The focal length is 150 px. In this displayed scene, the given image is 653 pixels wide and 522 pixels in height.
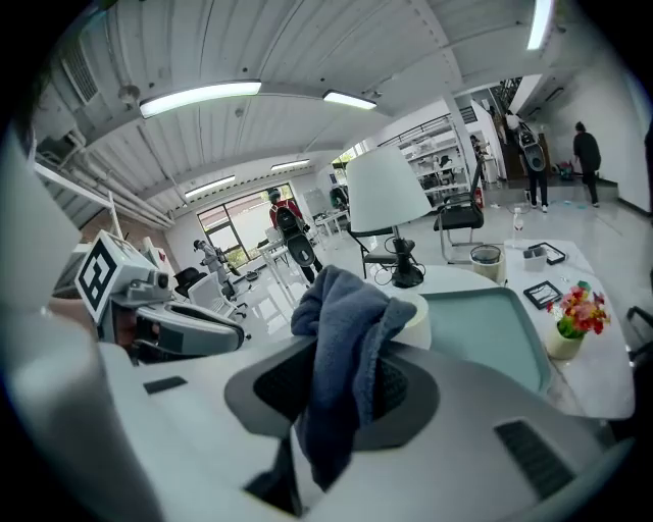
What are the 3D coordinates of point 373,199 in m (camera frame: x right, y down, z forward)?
(0.088, -0.122, 0.301)

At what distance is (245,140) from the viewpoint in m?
2.24

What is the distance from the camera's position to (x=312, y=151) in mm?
3535

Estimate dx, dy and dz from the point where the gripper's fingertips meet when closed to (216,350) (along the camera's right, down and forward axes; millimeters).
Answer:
(-97, 31, 3)

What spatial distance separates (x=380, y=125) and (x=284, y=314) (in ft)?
15.38

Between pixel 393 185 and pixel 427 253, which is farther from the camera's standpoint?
pixel 427 253

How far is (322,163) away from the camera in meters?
4.44

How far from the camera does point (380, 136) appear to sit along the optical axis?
3673mm

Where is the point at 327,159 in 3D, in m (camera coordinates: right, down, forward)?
(-0.136, -3.071, 4.313)

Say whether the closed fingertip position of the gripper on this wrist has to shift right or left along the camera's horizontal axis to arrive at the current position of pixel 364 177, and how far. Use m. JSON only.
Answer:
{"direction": "right", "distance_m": 0.078}

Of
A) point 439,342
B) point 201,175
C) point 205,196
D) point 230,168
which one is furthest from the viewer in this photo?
point 205,196

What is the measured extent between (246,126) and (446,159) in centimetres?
387.7

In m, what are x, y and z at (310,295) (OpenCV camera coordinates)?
(-0.016, 0.028, 0.114)

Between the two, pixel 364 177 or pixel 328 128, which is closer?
pixel 364 177

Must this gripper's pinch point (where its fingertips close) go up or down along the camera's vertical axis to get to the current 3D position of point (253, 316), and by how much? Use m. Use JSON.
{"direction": "down", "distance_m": 0.794}

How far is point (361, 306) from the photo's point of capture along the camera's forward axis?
0.283 ft

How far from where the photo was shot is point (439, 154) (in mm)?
2522

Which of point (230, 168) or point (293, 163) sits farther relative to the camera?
point (293, 163)

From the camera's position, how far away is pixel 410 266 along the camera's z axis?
0.41 meters

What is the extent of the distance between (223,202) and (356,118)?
4147 mm

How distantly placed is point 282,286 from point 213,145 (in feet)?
9.23

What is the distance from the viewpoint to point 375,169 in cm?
28.5

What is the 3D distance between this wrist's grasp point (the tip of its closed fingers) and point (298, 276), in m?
2.79

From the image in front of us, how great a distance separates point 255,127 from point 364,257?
283.5 centimetres

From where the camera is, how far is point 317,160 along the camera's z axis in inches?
174.80

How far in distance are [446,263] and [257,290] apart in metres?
3.16

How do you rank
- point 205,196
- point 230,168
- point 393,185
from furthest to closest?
point 205,196, point 230,168, point 393,185
